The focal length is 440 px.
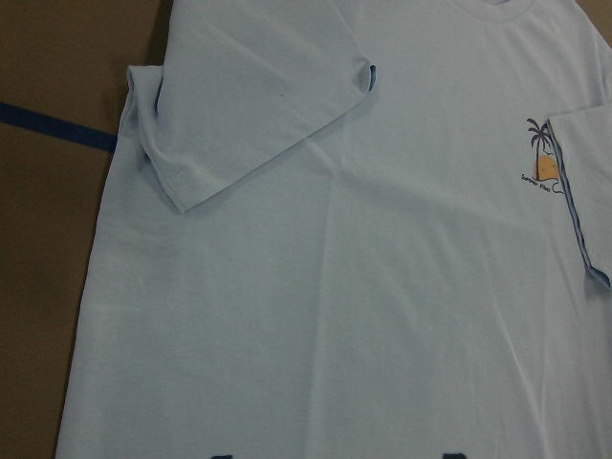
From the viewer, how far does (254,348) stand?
268 millimetres

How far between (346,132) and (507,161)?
171mm

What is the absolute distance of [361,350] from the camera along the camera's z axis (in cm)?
30.3

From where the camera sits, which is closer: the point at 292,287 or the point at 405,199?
the point at 292,287

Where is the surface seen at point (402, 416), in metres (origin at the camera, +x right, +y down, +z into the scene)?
(0.067, 0.130, 0.313)

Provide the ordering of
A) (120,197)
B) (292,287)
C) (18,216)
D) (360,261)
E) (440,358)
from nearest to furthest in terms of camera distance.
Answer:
(18,216), (120,197), (292,287), (360,261), (440,358)

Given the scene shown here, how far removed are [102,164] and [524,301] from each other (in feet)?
1.144

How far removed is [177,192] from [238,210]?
0.039m

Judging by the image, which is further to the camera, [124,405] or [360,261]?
[360,261]

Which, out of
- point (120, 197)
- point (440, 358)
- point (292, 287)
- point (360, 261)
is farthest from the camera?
point (440, 358)

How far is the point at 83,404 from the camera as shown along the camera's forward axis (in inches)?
8.76

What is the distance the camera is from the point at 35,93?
22.8cm

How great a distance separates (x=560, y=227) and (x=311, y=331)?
28.6 centimetres

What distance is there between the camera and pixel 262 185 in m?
0.282

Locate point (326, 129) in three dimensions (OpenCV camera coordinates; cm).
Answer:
(1.4, -7.2, 31.0)

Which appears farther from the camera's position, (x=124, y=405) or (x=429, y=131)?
(x=429, y=131)

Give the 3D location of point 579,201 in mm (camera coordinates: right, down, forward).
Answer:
(268, -30, 437)

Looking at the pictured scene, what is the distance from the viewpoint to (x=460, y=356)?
345mm

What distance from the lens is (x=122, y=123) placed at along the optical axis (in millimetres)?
246

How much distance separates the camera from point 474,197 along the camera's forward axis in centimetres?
37.3

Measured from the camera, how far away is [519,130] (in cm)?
41.1

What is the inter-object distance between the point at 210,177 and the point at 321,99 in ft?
0.332

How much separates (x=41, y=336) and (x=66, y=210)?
6.3 centimetres
